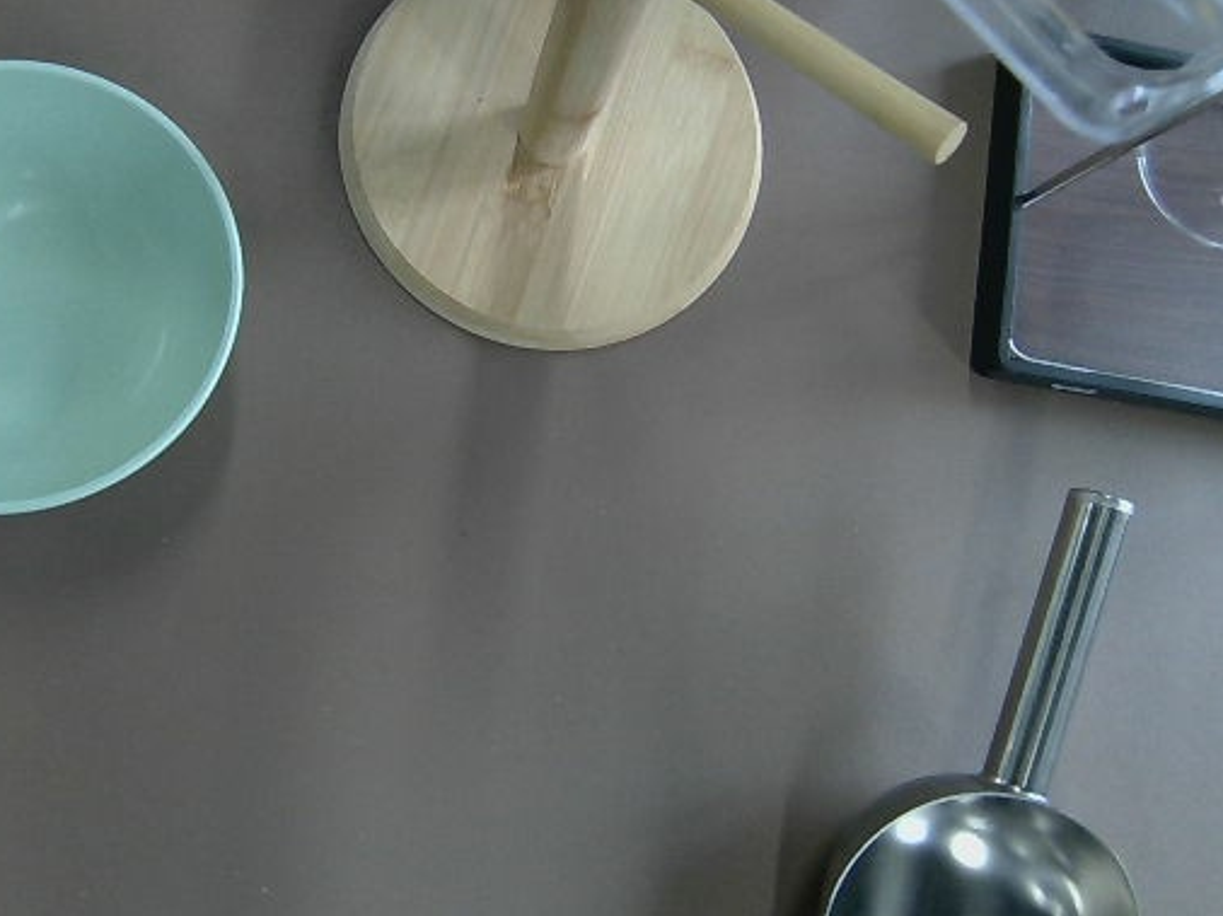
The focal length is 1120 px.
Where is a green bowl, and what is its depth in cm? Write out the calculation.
Position in the image: (1, 286)
Endpoints: (1, 61), (1, 516)
Span in the image = 516 − 61 = 455 px
Physical span ≈ 13.4 cm
Distance = focal length × physical span ÷ span in the image = 1120 × 13.4 ÷ 455 = 33.0 cm
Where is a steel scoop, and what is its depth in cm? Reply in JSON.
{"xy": [982, 907], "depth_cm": 34.7}
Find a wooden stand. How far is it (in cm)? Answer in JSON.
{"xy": [549, 143], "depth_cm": 36.9}
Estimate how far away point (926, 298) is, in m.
0.406
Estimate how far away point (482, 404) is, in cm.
38.4
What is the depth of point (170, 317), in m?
0.354
